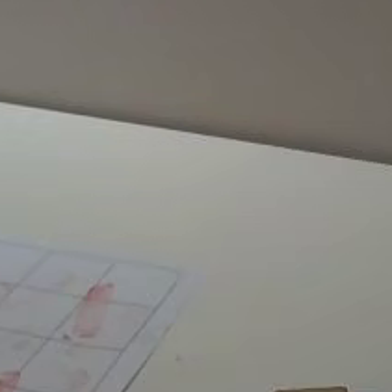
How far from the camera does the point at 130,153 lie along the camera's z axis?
0.490 meters

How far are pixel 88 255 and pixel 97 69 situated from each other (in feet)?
0.576

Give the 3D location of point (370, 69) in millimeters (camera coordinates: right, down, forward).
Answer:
(105, -76, 433)

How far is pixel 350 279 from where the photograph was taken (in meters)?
0.362

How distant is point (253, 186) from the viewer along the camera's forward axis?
443 millimetres

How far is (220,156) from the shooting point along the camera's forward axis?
475 millimetres

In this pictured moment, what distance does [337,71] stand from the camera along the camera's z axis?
1.456 ft

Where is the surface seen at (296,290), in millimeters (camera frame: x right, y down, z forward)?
(50, 47, 359)

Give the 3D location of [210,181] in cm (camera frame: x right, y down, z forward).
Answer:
(1.0, -0.9, 45.2)

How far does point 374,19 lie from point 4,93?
0.961 feet

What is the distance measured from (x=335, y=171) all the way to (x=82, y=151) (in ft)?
0.551

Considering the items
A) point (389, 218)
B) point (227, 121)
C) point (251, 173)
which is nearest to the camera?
point (389, 218)

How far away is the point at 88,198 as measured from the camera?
17.70 inches

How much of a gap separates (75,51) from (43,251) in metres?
0.179

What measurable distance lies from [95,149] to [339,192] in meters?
0.168

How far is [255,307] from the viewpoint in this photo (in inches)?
13.87

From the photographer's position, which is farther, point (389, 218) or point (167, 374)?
point (389, 218)

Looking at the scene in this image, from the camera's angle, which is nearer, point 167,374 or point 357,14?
point 167,374

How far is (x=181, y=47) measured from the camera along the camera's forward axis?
489mm

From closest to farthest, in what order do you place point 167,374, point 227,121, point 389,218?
point 167,374 < point 389,218 < point 227,121

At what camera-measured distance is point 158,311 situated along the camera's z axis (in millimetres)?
356

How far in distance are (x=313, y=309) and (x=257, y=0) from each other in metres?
0.200

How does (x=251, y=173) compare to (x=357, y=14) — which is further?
(x=251, y=173)
